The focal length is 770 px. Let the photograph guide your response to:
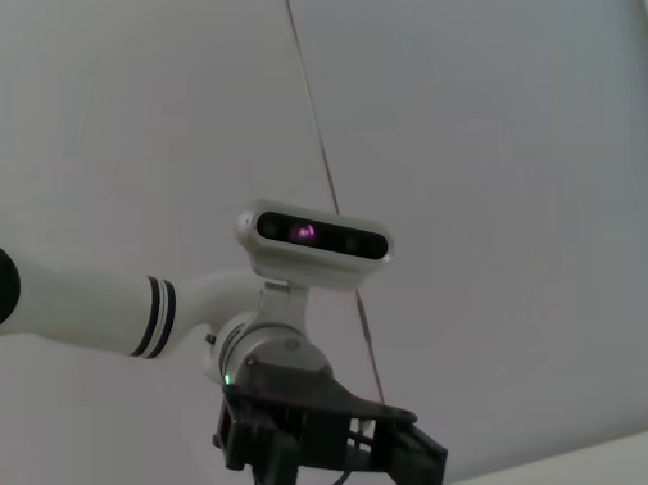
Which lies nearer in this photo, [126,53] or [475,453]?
[126,53]

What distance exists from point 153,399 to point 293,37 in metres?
0.372

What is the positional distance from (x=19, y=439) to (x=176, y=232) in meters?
0.240

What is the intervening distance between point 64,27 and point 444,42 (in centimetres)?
36.6

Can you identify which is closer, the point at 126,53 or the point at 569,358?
the point at 126,53

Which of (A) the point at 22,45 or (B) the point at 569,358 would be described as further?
(B) the point at 569,358

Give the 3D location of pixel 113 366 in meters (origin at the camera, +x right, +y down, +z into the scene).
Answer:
(-0.197, 0.116, 0.731)

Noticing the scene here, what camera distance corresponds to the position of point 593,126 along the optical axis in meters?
0.832

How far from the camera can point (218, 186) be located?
0.743 meters

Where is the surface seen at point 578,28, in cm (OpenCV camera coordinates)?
(26.5, -22.3, 81.5)

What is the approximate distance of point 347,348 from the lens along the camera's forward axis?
0.813m

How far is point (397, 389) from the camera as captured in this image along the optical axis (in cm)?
82.5

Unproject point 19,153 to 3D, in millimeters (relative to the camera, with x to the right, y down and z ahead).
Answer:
(-277, -81, 706)

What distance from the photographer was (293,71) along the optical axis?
2.454 feet

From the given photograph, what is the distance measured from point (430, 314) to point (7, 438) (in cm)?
42.8

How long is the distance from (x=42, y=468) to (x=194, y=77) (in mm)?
396

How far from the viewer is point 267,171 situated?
75.0cm

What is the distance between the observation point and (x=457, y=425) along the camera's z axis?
0.845 m

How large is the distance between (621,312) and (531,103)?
25.0cm

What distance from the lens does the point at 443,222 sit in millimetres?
808

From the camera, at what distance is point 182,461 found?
2.500 ft
